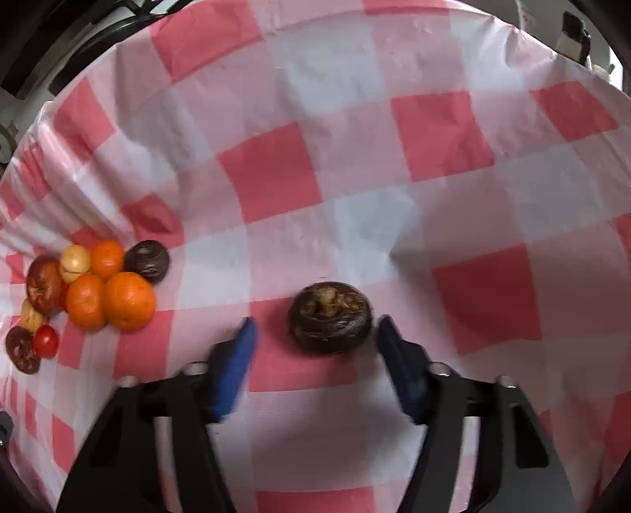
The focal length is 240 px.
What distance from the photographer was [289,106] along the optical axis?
0.383ft

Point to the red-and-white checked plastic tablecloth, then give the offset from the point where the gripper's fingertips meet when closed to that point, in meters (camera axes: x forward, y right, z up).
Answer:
(454, 130), offset (-0.014, 0.082, 0.116)

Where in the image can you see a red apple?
(44, 283)

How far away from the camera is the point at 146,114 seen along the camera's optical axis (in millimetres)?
100

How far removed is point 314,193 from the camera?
147mm

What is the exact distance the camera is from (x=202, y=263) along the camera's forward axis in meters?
0.162

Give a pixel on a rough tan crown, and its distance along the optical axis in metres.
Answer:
(327, 299), 0.111 metres

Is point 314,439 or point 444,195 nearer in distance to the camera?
point 314,439

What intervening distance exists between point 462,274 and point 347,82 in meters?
0.121

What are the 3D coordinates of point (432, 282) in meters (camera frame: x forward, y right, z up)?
(0.125, 0.064, -0.012)

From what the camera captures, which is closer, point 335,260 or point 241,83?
point 241,83

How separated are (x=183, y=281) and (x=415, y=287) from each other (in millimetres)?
155

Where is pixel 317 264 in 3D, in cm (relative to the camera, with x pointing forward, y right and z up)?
(14.8, 0.0, -0.2)

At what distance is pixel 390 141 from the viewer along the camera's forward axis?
127 millimetres

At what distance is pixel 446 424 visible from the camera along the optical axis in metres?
0.049

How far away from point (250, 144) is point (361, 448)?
174mm

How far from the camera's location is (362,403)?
0.101 metres

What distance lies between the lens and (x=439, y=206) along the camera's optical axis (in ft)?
0.416

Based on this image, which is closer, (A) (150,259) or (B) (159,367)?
(B) (159,367)

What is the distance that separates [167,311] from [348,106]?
6.85 inches
